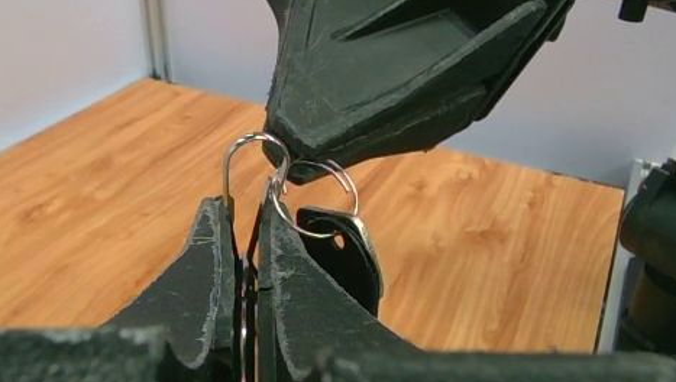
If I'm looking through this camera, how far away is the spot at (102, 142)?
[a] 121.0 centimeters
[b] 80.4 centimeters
b
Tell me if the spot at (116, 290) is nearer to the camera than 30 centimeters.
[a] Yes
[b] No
b
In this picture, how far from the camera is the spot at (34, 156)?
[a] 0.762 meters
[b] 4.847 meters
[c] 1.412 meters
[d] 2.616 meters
a
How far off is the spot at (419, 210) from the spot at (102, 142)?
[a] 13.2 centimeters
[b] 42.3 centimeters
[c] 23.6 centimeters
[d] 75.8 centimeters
b
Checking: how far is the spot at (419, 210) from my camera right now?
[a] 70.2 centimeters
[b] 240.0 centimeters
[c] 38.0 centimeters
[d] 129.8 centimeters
a
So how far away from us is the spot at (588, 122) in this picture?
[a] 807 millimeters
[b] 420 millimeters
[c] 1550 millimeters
a
